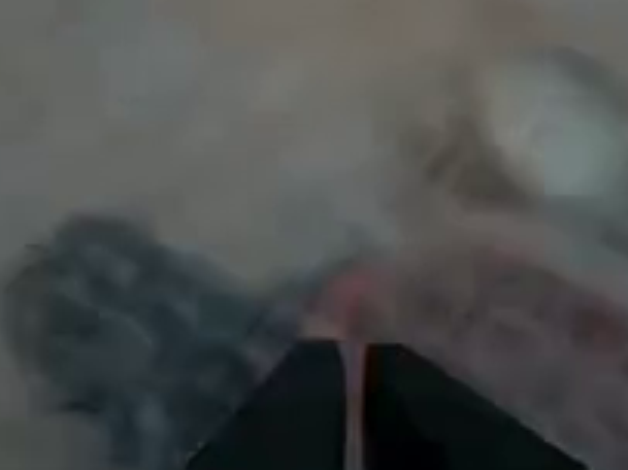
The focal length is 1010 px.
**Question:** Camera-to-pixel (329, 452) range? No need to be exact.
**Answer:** 8 centimeters.

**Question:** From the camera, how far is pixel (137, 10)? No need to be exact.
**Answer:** 30 centimeters.

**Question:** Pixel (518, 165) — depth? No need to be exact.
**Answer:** 30 centimeters.

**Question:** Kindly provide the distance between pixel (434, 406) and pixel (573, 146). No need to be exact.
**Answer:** 23 centimeters.

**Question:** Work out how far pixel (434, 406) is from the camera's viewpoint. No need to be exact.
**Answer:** 9 centimeters.

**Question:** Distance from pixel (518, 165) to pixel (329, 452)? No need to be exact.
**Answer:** 23 centimeters.

